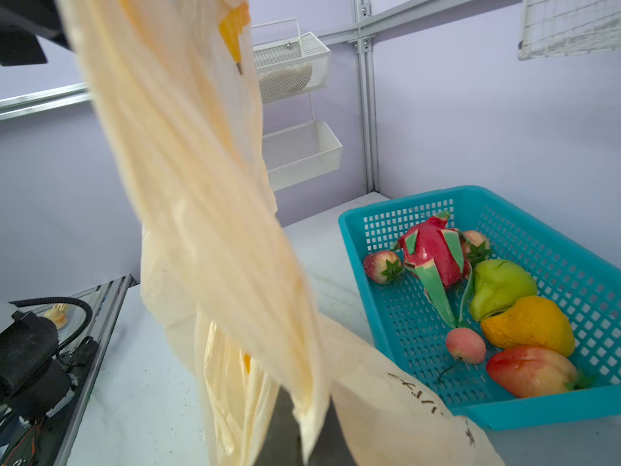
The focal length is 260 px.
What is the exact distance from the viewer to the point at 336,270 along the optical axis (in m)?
0.53

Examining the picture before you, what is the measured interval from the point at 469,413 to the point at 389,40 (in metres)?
0.65

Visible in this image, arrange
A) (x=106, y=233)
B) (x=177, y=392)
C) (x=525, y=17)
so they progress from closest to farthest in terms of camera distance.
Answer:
1. (x=525, y=17)
2. (x=177, y=392)
3. (x=106, y=233)

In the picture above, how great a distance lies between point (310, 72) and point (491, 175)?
0.38 m

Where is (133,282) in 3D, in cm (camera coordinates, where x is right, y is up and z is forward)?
(-46.8, -12.1, 67.5)

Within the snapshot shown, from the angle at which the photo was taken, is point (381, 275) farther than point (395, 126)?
No

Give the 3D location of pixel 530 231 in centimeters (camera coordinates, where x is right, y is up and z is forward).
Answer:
(30.3, 0.2, 37.3)

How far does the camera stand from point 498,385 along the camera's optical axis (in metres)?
0.31

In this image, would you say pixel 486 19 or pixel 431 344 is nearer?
pixel 431 344

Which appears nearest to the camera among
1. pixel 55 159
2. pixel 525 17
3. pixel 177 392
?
pixel 525 17

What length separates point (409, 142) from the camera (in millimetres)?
631

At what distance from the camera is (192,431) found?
33.3cm

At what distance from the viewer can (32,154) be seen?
507 millimetres

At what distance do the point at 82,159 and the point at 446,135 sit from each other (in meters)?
0.76

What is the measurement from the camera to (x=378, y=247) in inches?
20.29

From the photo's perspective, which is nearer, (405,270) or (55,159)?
(405,270)

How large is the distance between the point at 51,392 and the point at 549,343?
639mm

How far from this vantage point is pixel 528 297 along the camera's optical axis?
0.33 meters

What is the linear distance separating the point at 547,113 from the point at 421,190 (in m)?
0.29

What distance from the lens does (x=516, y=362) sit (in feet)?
0.95

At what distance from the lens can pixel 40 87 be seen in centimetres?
46.3

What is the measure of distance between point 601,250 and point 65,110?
0.92m

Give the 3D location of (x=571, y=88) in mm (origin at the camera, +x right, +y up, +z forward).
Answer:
(327, 171, 336)
